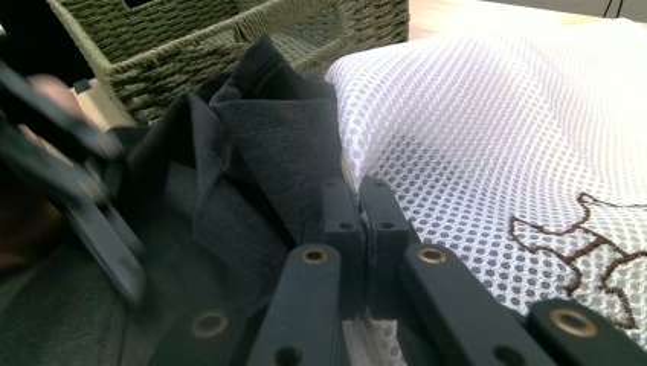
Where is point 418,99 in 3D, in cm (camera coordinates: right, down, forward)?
(4.8, -4.1, 16.6)

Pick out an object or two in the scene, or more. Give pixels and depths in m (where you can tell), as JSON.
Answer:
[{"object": "black cloth", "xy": [261, 138], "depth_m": 0.124}, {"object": "mesh bag", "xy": [490, 115]}]

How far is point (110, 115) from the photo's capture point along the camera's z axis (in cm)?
41.4

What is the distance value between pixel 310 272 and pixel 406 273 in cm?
2.0

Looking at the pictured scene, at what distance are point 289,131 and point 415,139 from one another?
0.208 feet

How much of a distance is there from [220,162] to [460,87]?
0.434 ft

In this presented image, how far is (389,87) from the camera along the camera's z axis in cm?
16.3

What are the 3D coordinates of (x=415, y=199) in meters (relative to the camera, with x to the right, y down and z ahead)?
(0.039, 0.007, 0.140)

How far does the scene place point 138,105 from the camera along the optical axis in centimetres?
20.3

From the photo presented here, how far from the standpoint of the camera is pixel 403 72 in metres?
0.17

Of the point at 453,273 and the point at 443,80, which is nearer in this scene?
the point at 453,273

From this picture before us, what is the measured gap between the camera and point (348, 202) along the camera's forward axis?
0.09 meters

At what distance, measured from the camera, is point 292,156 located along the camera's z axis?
121 millimetres

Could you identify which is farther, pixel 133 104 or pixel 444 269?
pixel 133 104

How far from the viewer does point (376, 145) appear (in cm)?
13.5

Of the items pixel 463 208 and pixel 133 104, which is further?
pixel 133 104

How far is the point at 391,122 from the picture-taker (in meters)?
0.15
